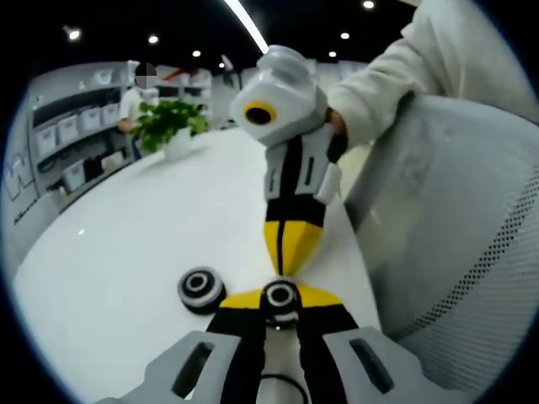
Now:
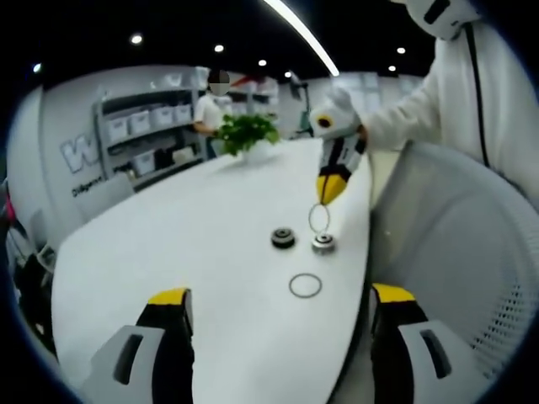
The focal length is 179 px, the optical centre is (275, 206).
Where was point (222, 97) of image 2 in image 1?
[149, 89]
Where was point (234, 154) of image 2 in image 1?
[154, 149]
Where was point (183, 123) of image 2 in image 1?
[111, 124]
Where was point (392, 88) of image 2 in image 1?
[331, 75]
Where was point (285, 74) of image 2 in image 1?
[220, 65]
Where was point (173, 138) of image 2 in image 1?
[102, 144]
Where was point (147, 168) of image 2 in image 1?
[78, 182]
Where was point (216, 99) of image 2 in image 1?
[141, 92]
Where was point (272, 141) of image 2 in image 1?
[197, 130]
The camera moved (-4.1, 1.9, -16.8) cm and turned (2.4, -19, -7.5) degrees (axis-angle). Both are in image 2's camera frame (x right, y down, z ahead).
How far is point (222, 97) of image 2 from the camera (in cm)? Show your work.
In image 1: (149, 89)
Lens distortion: too large to triangulate
Estimated depth ≈ 149.6 cm
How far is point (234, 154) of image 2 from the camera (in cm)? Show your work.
In image 1: (154, 149)
Lens distortion: too large to triangulate
Estimated depth ≈ 94.0 cm
